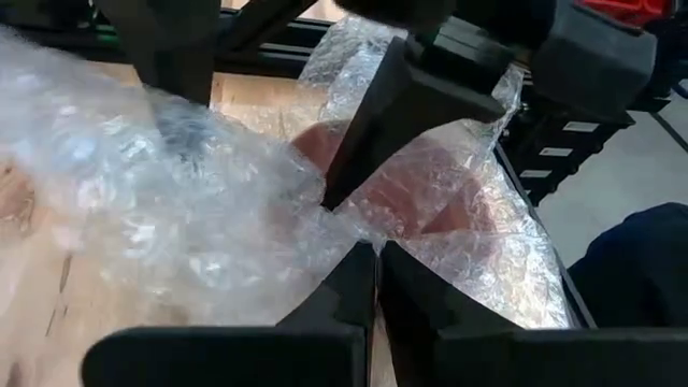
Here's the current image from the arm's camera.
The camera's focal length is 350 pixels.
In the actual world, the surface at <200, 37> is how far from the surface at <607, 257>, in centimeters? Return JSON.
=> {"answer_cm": 56}
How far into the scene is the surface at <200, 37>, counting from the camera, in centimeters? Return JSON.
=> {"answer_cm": 11}
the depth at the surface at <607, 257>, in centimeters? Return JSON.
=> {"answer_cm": 47}
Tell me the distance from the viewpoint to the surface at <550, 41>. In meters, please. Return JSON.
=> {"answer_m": 0.09}
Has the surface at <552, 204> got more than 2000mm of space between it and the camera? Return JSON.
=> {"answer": false}
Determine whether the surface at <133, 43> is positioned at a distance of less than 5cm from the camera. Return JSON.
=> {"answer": false}
